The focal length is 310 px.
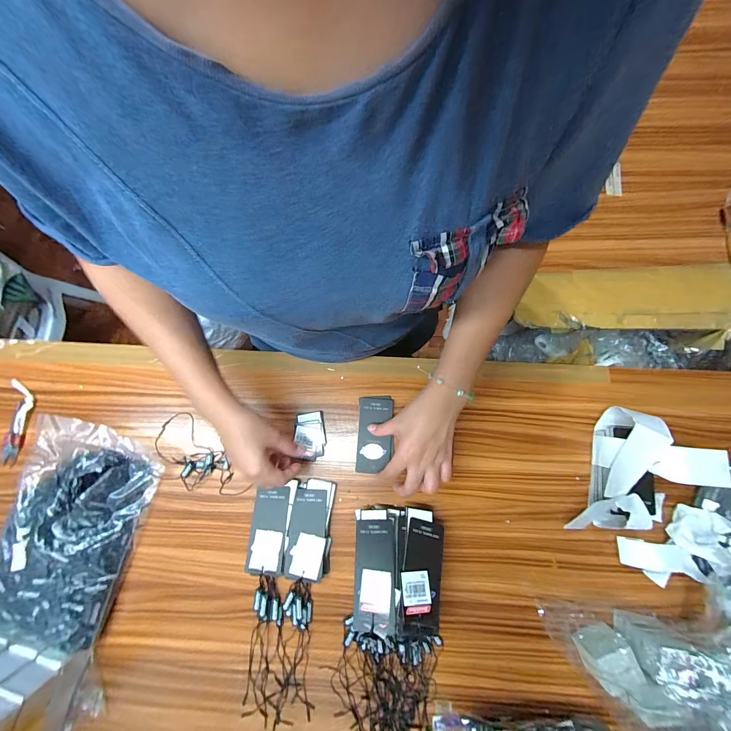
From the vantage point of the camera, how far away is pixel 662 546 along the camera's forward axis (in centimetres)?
42.3

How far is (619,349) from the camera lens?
55.4 cm

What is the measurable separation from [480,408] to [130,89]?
0.483 meters

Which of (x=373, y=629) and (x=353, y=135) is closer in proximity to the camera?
(x=353, y=135)

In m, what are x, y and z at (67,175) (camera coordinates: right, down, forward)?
(-0.154, -0.098, 0.161)

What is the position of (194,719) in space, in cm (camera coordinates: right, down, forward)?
(-22.5, 46.5, 40.9)

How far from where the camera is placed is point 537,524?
0.445 meters

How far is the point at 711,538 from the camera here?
0.404 metres

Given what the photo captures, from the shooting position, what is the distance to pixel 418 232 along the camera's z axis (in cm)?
19.1

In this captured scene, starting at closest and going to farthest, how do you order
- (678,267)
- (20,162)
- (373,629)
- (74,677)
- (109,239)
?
1. (20,162)
2. (109,239)
3. (373,629)
4. (74,677)
5. (678,267)

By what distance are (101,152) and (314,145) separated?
100 millimetres

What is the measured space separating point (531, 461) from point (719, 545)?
0.227m

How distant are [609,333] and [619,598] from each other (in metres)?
0.398

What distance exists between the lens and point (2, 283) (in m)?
0.877

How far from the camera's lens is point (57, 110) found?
0.134m

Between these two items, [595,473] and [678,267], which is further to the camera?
[678,267]

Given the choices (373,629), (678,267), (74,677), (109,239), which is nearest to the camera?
(109,239)

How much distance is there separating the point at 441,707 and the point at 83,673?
47.6 cm

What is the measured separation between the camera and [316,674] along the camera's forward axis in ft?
1.367

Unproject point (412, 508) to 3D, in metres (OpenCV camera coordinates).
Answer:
(0.064, 0.195, 0.426)

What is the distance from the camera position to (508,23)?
0.124 meters

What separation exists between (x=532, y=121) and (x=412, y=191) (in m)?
0.066

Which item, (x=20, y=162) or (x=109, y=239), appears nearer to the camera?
(x=20, y=162)
